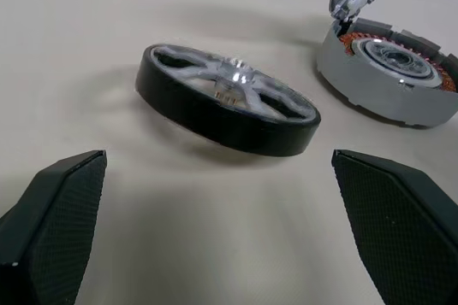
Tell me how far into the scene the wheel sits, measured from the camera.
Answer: 124 mm
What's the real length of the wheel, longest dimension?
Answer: 77 mm
